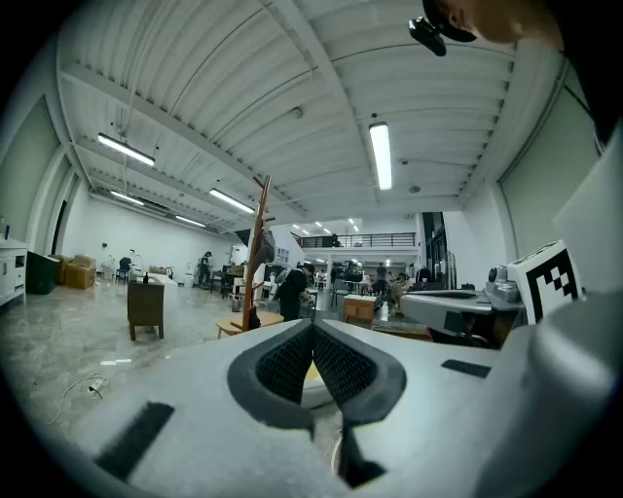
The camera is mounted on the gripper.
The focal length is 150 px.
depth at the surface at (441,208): 8.1 feet
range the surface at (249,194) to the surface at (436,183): 13.3 feet
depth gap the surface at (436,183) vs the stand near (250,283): 4.5 feet
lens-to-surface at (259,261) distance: 2.5 feet
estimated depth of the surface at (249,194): 11.0 feet
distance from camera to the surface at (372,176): 7.3 feet
